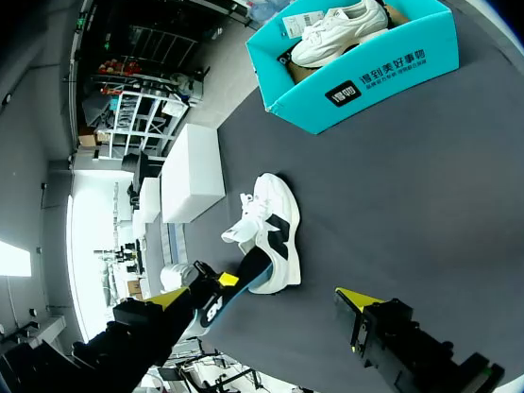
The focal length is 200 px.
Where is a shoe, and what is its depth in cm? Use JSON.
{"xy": [266, 227], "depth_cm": 43.3}
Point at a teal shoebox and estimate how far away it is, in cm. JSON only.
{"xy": [307, 107], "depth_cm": 31.8}
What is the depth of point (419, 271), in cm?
26.0
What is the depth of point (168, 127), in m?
3.800
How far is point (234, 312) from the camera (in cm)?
68.2
